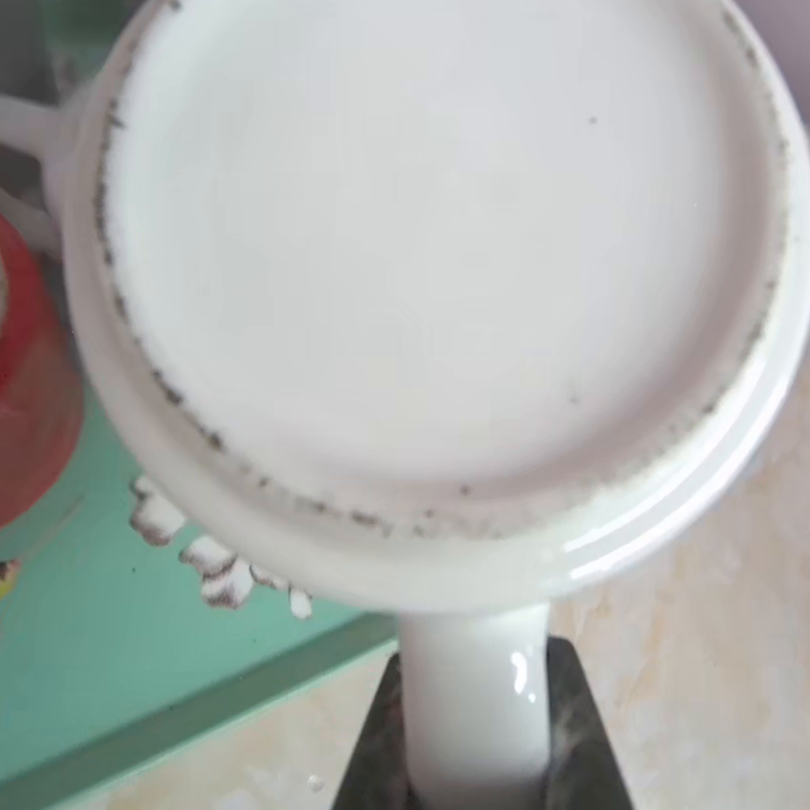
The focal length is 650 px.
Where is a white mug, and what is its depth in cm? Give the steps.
Position in the image: (430, 218)
Edges: (187, 512), (789, 95)
Size in pixels = √((789 − 187)² + (512 − 95)²) = 732 px
Physical size ≈ 7.1 cm
Distance = focal length × physical size ÷ size in pixels = 650 × 7.1 ÷ 732 = 6.3 cm
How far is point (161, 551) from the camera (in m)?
0.24
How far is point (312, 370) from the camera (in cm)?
6.0
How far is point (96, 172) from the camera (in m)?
0.06
